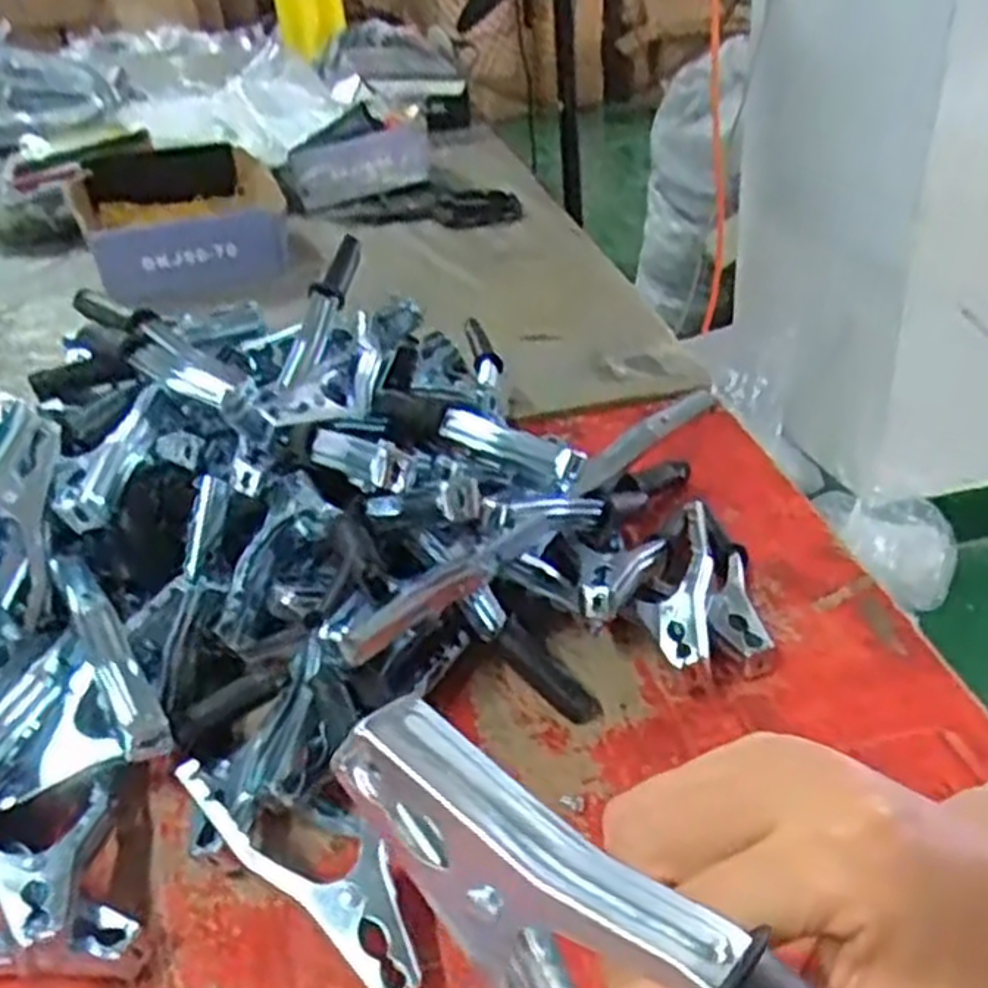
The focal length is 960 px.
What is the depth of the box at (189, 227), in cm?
108.1
